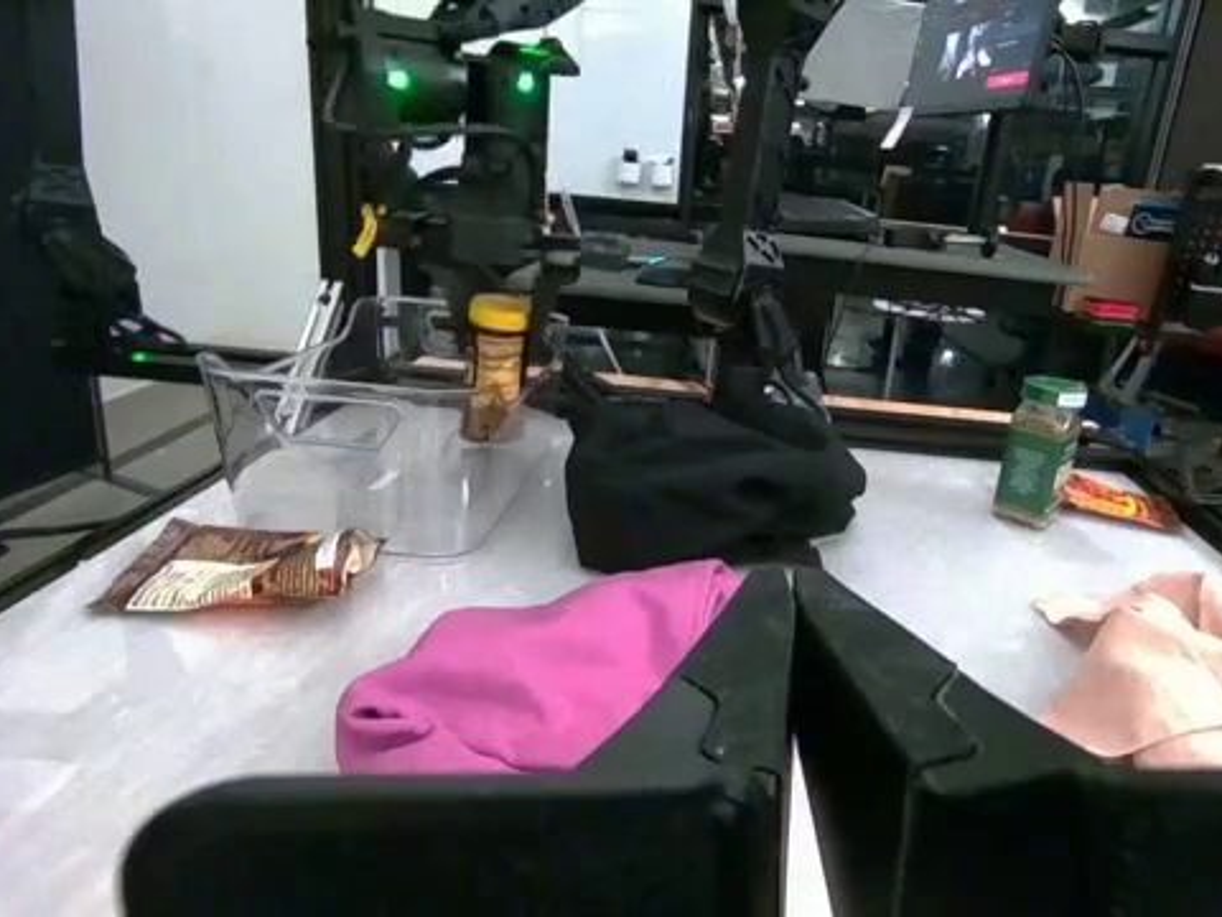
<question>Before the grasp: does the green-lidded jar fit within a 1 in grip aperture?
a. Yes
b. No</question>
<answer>b</answer>
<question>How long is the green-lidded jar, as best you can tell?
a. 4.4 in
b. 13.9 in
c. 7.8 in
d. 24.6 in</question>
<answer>a</answer>
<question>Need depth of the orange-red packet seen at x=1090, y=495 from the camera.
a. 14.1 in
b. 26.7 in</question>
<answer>b</answer>
